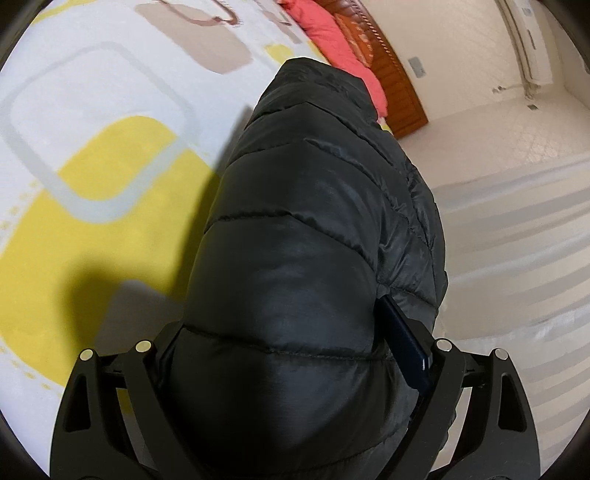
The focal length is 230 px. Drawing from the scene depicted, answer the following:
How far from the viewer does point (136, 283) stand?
0.113 meters

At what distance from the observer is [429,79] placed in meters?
1.183

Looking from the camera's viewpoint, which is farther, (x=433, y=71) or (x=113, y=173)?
(x=433, y=71)

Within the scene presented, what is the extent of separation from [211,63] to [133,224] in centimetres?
22.9

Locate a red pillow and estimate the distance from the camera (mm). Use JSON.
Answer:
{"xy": [332, 48], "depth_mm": 802}

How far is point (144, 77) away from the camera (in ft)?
0.434

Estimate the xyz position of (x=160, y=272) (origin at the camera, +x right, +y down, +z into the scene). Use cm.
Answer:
(-8.8, 2.1, 13.0)

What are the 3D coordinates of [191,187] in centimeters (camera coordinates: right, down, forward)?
(-8.3, -4.2, 16.5)

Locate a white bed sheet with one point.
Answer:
(92, 147)

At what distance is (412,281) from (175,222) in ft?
0.547

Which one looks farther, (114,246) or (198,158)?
(198,158)

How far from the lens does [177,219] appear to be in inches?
5.88

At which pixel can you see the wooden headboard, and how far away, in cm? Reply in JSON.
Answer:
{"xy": [398, 81], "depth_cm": 123.8}

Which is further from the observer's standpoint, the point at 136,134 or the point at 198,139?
the point at 198,139

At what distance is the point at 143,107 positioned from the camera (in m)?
0.133

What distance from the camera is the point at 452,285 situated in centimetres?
75.9

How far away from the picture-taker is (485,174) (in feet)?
2.937

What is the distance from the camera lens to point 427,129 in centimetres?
144.4

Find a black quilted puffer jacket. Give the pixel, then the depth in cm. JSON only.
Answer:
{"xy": [313, 203], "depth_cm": 9.6}

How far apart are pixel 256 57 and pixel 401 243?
390mm

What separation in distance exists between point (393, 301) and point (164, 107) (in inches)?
8.81
